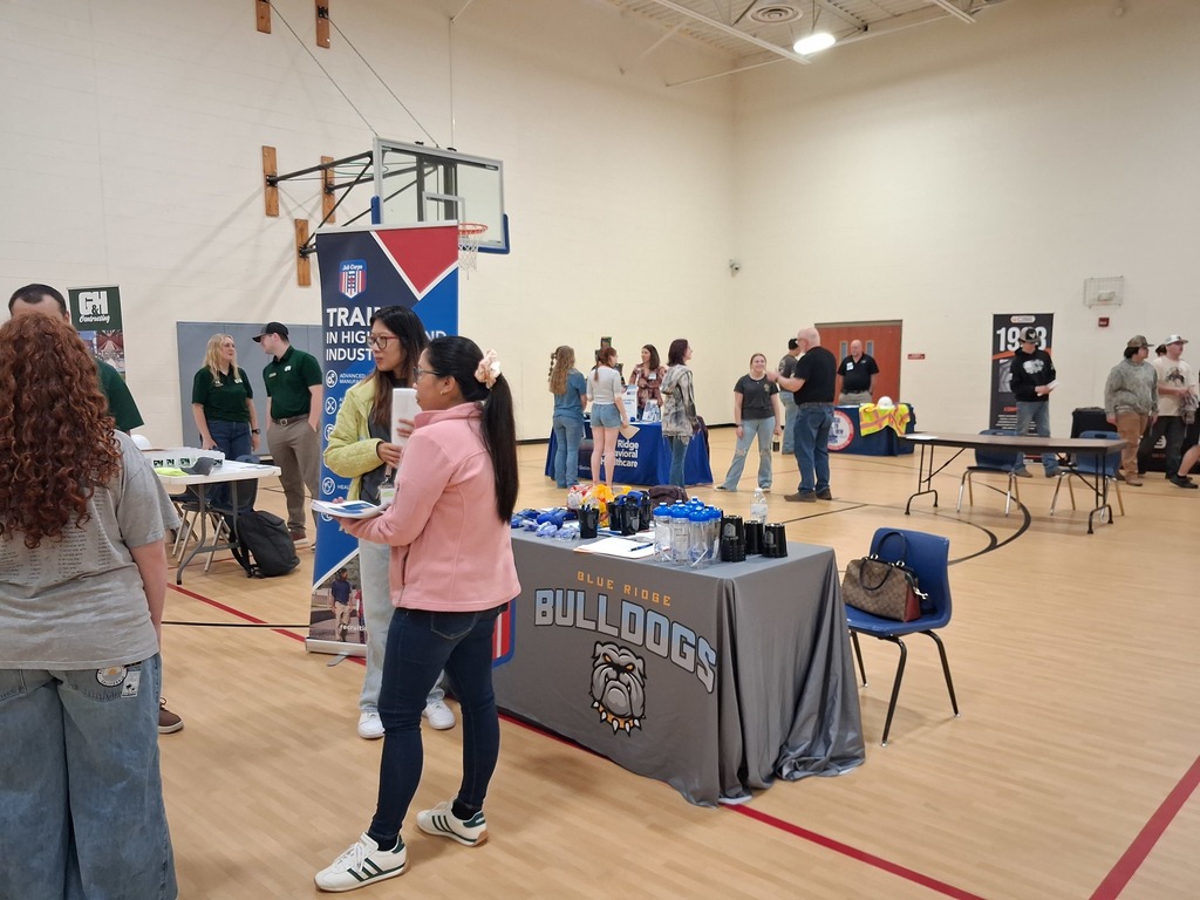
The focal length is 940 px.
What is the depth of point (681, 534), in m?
3.385
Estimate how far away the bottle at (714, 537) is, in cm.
346.0
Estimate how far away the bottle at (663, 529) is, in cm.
334.7
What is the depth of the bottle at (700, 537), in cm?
336.0
